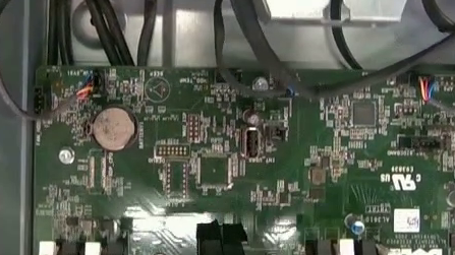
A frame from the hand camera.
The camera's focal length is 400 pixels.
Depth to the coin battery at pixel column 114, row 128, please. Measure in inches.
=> 7.6 inches
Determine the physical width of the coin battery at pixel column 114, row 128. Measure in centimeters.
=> 2.1 centimeters
